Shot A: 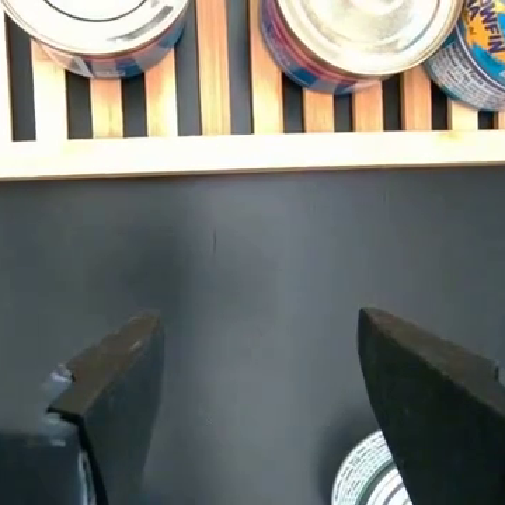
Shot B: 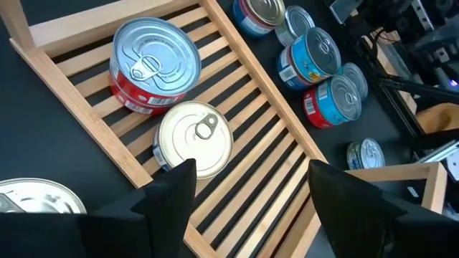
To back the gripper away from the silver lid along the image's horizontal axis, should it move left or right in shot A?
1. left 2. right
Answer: 1
